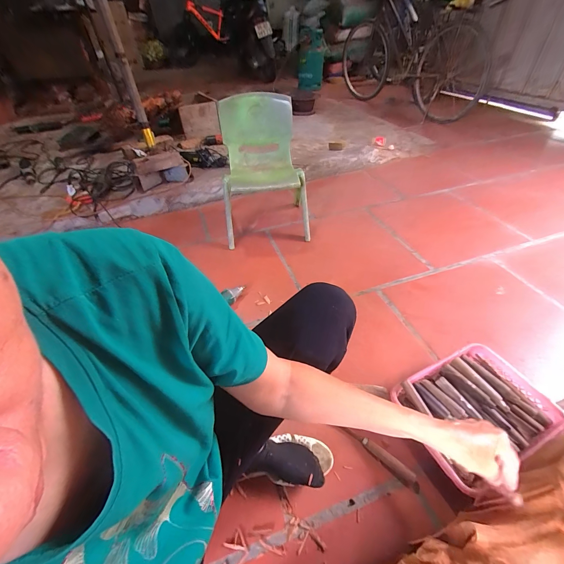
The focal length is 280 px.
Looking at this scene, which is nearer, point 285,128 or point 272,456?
point 272,456

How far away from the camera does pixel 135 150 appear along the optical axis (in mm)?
1766

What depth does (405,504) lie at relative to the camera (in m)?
0.573

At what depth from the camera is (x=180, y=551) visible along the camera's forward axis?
0.270 metres

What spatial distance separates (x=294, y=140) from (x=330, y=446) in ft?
6.663

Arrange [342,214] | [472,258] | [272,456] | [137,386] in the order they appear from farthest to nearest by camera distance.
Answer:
[342,214], [472,258], [272,456], [137,386]

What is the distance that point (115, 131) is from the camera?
75.42 inches

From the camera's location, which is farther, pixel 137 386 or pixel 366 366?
pixel 366 366

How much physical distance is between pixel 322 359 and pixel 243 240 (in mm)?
903

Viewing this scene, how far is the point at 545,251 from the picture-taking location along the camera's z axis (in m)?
1.153

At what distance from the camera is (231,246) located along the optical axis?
3.986 ft

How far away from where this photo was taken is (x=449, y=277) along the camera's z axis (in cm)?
104.2

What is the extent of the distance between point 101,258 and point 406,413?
1.329 ft

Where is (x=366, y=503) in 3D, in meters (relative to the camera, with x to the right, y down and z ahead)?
(0.173, 0.454, 0.577)

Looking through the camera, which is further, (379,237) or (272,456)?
(379,237)

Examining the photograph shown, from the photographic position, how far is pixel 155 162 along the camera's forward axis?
134.6 centimetres

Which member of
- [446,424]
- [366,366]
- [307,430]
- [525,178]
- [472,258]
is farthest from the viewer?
[525,178]

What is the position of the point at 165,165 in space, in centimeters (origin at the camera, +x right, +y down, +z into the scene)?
(-56.2, -55.8, 135.5)

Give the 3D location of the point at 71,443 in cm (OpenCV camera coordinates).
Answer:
(-14.1, 10.8, 18.9)

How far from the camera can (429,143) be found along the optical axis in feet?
7.078

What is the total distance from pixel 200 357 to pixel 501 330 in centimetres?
96.3

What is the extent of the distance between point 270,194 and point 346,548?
150.2 centimetres

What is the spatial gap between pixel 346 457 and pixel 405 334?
41.1 centimetres
